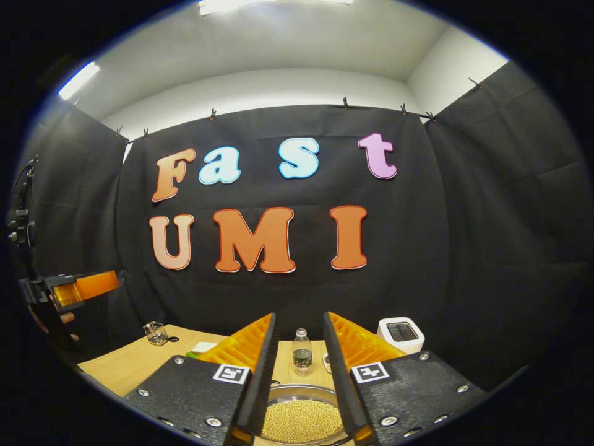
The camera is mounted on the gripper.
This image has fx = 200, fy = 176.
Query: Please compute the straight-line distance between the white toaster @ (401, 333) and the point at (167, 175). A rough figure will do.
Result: about 124 centimetres
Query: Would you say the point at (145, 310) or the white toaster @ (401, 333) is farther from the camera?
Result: the point at (145, 310)
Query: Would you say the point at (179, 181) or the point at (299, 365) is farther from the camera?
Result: the point at (179, 181)
